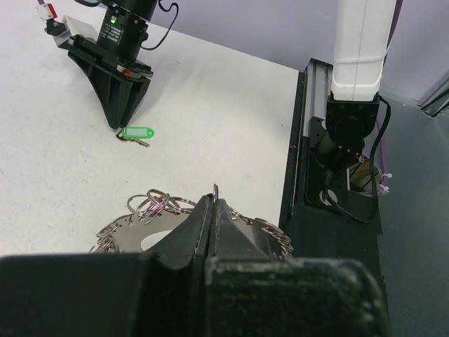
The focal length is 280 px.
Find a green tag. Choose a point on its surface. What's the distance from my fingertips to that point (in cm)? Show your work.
Where the fingertips would meet: pixel (213, 203), depth: about 14.9 cm
Green tag: pixel (141, 133), depth: about 43.3 cm
Forward = object depth - fingertip depth = 43.3 - 14.9 = 28.4 cm
Right of the fingertips: about -12.3 cm
Down from the fingertips: about -7.8 cm
Distance = sqrt(forward^2 + right^2 + down^2) = sqrt(28.4^2 + (-12.3)^2 + (-7.8)^2) = 31.9 cm
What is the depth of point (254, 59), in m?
0.617
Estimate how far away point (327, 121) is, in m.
0.383
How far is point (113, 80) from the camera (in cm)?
38.9
